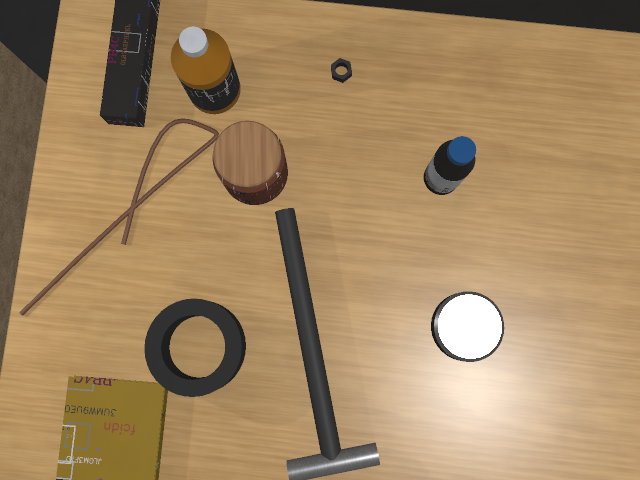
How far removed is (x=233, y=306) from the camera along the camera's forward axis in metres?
0.91

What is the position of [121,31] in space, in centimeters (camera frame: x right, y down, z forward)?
(-25.2, -26.4, 91.8)

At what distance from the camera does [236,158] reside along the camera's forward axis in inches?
32.60

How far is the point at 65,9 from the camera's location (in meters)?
0.96

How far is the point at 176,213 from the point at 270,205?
121mm

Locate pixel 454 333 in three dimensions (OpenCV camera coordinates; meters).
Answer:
(0.162, 0.113, 0.873)

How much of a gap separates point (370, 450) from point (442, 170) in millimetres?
342

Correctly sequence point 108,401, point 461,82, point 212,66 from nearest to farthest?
1. point 212,66
2. point 108,401
3. point 461,82

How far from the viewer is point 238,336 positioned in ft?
2.82

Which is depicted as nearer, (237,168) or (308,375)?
(237,168)

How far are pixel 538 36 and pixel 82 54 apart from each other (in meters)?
0.60

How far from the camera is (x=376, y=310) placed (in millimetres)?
911

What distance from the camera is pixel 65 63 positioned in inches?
37.59

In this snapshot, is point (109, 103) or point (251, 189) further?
point (109, 103)

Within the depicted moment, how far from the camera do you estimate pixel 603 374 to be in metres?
0.90

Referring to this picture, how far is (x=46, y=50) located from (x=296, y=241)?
1.19 m

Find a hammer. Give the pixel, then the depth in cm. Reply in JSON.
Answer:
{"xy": [315, 370], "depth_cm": 87.7}

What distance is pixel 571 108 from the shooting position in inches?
37.18
